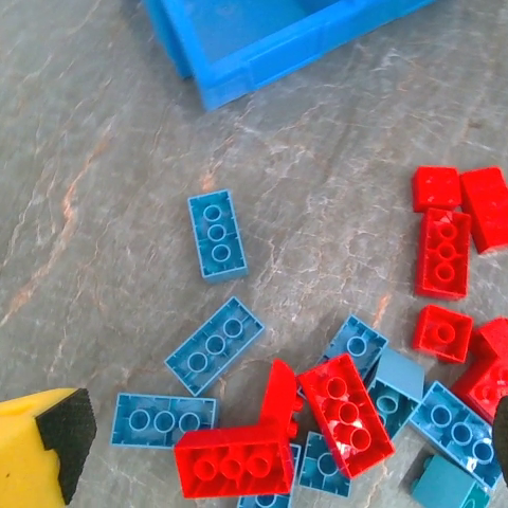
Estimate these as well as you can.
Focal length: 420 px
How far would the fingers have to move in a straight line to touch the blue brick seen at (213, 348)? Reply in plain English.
Roughly 8.0 in.
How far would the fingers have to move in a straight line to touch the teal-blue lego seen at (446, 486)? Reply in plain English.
Roughly 8.3 in.
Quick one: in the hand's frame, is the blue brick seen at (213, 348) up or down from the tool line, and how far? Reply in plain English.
The gripper should go 4.4 in down.
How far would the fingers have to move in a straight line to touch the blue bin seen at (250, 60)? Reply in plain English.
Roughly 11.3 in.
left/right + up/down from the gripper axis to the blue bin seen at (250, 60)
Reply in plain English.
Shift 1.4 in left and 2.7 in up.
